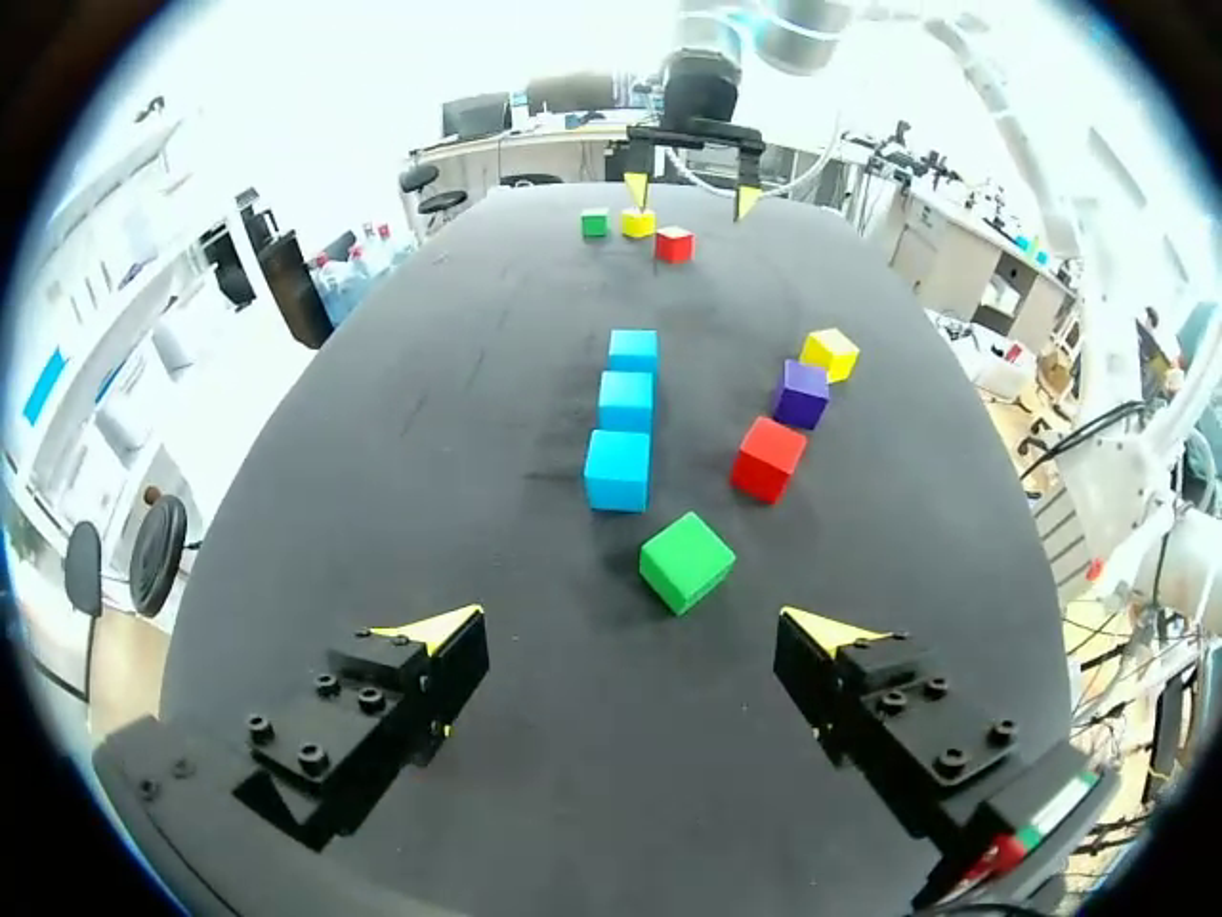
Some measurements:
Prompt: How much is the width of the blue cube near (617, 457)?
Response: 0.030 m

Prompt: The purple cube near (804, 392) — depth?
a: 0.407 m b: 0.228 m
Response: b: 0.228 m

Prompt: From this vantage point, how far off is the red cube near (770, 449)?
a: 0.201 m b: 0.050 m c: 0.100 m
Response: a: 0.201 m

